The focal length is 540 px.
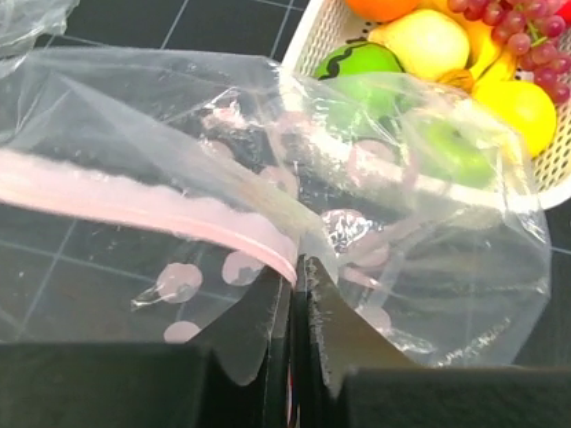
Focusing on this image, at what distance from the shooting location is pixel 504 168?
0.237 meters

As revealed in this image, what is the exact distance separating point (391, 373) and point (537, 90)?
44.9 centimetres

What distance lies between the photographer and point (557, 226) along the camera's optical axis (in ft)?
1.477

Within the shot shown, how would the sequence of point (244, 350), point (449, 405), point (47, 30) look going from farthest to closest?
point (47, 30) > point (244, 350) > point (449, 405)

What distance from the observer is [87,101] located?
0.205 m

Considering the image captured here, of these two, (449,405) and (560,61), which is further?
(560,61)

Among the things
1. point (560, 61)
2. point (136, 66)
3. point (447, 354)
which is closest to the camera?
point (136, 66)

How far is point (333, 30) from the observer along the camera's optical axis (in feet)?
1.562

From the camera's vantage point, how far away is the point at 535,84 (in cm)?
44.1

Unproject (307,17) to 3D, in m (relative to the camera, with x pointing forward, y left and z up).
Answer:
(0.434, -0.018, 0.159)

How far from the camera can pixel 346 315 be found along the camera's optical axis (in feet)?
0.327

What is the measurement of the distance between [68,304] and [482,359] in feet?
0.891

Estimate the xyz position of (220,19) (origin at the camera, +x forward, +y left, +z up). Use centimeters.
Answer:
(54.6, 6.5, 19.7)

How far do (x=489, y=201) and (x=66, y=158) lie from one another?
0.573 feet

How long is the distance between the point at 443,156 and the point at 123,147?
13.1 cm

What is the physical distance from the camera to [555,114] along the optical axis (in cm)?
42.4

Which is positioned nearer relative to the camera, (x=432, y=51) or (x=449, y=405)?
(x=449, y=405)

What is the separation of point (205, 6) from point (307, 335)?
1.719 feet

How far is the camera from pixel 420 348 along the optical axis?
0.749ft

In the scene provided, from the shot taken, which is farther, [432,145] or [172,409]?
[432,145]

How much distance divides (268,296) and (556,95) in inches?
16.30

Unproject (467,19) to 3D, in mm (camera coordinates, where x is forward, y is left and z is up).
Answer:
(463, -159, 170)

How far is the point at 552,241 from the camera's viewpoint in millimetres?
443
